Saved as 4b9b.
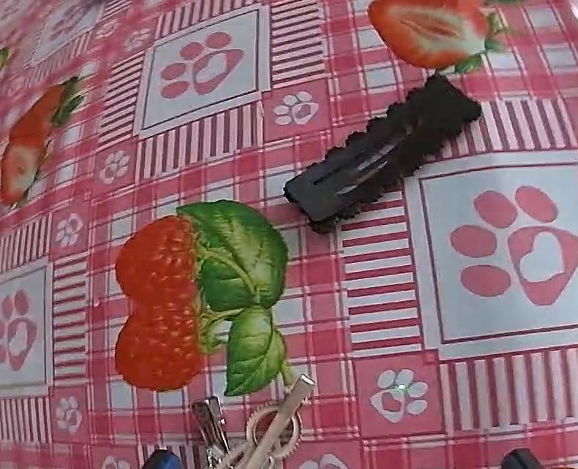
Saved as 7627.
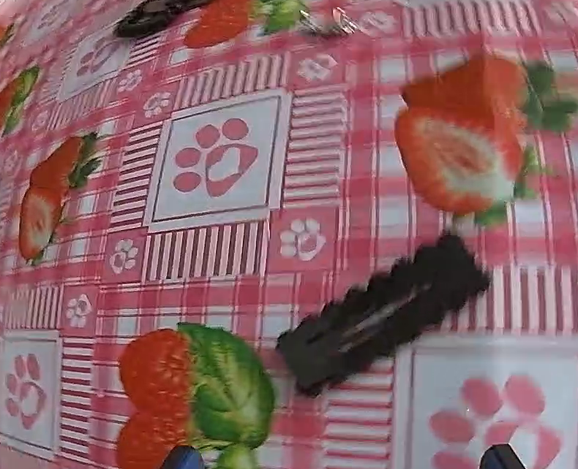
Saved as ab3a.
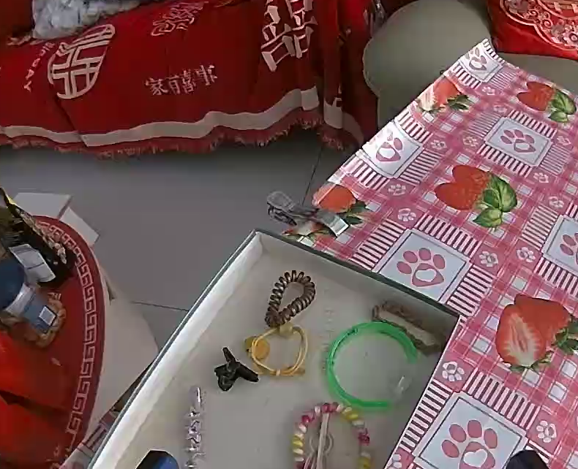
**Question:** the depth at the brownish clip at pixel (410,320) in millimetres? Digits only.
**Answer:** 381

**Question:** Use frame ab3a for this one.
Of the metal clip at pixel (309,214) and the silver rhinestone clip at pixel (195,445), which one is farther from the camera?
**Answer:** metal clip

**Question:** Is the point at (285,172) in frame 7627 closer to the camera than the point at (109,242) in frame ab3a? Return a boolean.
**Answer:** True

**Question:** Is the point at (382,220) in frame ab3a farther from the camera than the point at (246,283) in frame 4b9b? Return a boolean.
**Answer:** True

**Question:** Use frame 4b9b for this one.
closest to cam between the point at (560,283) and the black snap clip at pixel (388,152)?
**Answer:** point at (560,283)

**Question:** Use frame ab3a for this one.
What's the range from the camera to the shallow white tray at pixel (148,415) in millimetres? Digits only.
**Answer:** 370

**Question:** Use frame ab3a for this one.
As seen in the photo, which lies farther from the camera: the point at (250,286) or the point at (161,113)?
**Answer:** point at (161,113)

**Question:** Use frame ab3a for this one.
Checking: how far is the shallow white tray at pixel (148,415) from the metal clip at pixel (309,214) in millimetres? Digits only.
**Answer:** 263

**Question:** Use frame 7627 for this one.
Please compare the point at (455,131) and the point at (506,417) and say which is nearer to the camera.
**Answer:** point at (506,417)

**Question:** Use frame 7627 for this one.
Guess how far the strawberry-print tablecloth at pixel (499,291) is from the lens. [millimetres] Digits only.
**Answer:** 149

